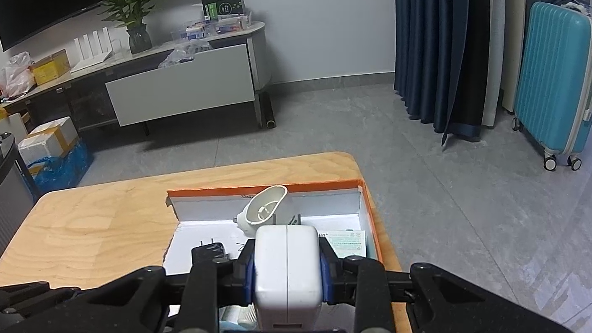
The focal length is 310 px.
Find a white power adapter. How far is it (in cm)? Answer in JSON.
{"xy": [288, 275], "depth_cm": 10.5}
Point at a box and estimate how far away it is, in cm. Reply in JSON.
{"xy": [48, 69], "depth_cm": 123.4}
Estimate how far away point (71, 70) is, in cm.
128.6
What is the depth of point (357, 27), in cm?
149.1
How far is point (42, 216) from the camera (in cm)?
42.8
